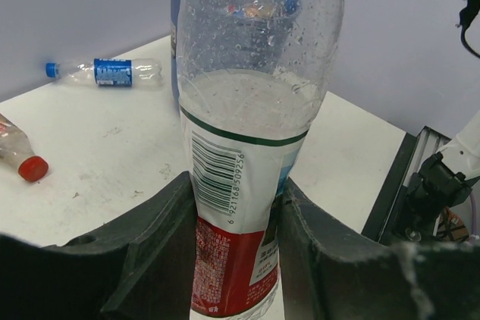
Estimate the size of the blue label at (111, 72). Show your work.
Real span ≈ 7.5 cm
Edges: (94, 72), (131, 72)
Span in the image = 131 − 94 = 37 px
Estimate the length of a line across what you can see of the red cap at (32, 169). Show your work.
Real span ≈ 4.0 cm
Edges: (24, 178), (43, 159)
Span in the image = √((43 − 24)² + (178 − 159)²) = 27 px
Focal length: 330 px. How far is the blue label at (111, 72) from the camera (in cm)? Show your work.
Depth = focal length × real span / span in the image = 330 × 7.5 / 37 = 66.9 cm
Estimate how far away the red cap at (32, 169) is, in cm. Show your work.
Depth = focal length × real span / span in the image = 330 × 4.0 / 27 = 48.9 cm
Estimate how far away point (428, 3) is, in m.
0.738
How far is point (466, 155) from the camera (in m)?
0.526
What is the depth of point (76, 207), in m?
0.515
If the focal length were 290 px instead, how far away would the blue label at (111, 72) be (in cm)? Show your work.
Depth = focal length × real span / span in the image = 290 × 7.5 / 37 = 58.8 cm
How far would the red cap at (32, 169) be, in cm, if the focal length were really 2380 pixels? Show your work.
Depth = focal length × real span / span in the image = 2380 × 4.0 / 27 = 352.6 cm
